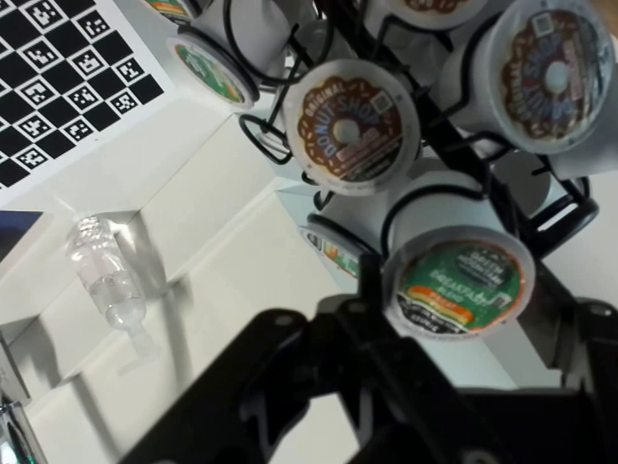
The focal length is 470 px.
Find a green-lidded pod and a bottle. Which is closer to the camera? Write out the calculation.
Green-lidded pod: at (461, 283), depth ≈ 14.3 cm
Bottle: at (107, 283), depth ≈ 55.4 cm
Depths: 14.3 < 55.4
Answer: green-lidded pod
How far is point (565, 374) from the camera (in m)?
0.124
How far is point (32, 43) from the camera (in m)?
0.306
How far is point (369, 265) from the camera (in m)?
0.152
